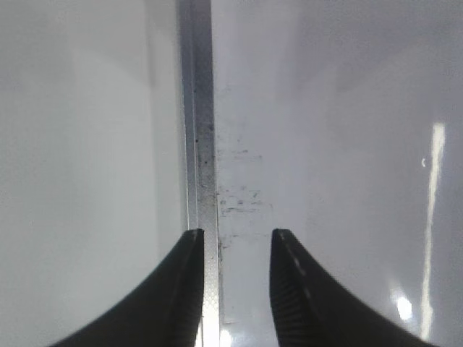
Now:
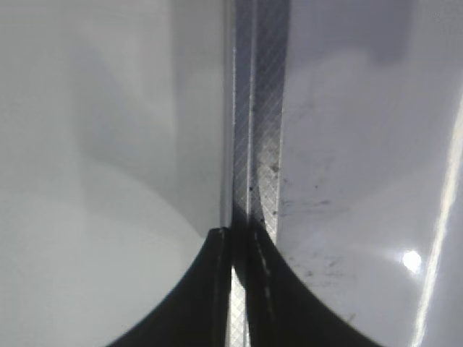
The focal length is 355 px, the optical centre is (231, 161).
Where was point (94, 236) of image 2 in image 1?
[100, 175]
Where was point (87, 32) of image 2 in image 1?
[102, 51]
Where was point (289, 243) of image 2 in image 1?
[226, 182]
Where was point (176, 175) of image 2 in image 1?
[152, 135]
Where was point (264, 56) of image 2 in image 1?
[201, 63]
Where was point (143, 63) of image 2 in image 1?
[132, 68]
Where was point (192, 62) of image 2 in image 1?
[161, 67]
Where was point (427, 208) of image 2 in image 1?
[311, 158]
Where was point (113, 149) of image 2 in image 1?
[114, 118]
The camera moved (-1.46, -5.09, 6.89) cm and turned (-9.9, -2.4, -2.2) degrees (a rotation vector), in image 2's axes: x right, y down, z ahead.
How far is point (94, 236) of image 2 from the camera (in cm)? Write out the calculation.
Same point in image 1: (100, 175)
Lens distortion: small
Corrected for the turn = (100, 175) rotated by (9.9, 2.4, 2.2) degrees = (116, 109)
Parallax in y = 109 - 236 = -127 px
Pixels from centre = 109 - 161 = -52 px
Depth = (focal length * move down - pixels from centre * move ahead) / parallax = (355 * (-5.09) - (-52) * 6.89) / (-127) = (-1806.95 - (-358.28)) / (-127) = -1448.67 / (-127) = 11.4 cm
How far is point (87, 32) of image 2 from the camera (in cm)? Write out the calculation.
Same point in image 1: (102, 51)
Lens distortion: small
Corrected for the turn = (102, 51) rotated by (9.9, 2.4, 2.2) degrees = (116, -24)
Parallax in y = -24 - 32 = -56 px
Pixels from centre = -24 - 161 = -185 px
Depth = (focal length * move down - pixels from centre * move ahead) / parallax = (355 * (-5.09) - (-185) * 6.89) / (-56) = (-1806.95 - (-1274.65)) / (-56) = -532.3 / (-56) = 9.5 cm
